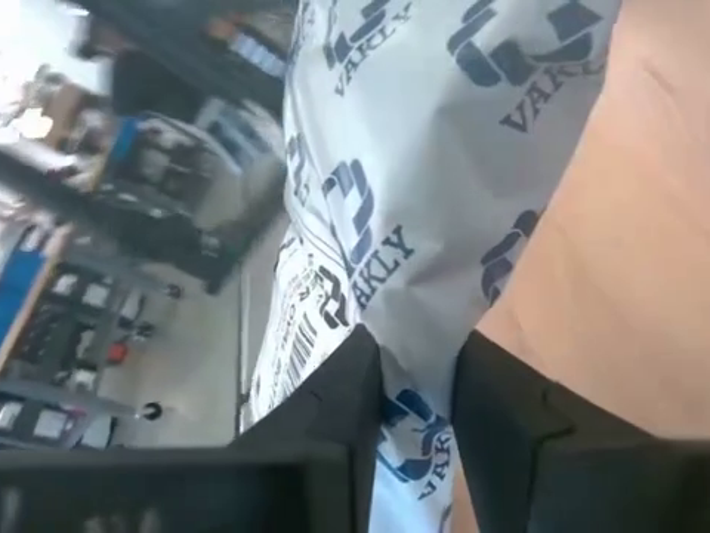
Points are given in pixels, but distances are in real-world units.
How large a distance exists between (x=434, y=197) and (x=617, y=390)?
0.143 metres

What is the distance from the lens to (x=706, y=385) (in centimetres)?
16.8

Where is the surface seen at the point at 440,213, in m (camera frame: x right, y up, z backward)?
(0.019, 0.012, -0.107)

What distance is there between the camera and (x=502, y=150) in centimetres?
10.5

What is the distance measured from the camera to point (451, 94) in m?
0.102

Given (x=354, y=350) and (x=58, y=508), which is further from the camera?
(x=354, y=350)

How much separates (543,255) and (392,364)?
178 mm

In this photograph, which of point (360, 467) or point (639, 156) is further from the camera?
point (639, 156)

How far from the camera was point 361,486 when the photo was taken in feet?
0.233

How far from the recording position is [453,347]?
0.359 feet

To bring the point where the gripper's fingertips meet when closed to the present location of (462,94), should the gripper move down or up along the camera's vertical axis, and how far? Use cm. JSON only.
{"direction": "up", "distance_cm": 5.6}

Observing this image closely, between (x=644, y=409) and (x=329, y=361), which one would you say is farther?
(x=644, y=409)

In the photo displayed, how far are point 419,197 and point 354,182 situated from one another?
24 mm

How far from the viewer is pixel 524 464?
0.065 meters

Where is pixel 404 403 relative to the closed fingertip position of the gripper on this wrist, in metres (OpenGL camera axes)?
(-0.003, -0.013, -0.002)

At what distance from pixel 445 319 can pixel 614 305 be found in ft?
0.459

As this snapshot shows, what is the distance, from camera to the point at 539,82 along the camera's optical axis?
0.328ft

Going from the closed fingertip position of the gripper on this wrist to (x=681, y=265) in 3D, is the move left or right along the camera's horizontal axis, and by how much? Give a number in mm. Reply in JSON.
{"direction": "right", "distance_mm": 122}

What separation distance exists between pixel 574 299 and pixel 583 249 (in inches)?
1.08

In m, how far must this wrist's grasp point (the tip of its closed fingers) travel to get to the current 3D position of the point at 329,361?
0.033

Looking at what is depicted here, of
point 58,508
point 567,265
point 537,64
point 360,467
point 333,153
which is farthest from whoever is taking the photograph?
point 567,265

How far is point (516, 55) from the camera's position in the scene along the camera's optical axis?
0.321 feet

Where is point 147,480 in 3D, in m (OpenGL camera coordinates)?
(-0.015, -0.015, -0.035)

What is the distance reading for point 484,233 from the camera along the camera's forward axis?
4.24 inches

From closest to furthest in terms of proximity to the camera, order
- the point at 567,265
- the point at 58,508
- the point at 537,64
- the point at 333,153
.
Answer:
the point at 58,508
the point at 537,64
the point at 333,153
the point at 567,265

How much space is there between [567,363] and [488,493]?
15.8 cm

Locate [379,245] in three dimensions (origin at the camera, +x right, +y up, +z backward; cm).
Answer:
(0.6, 0.5, -11.3)
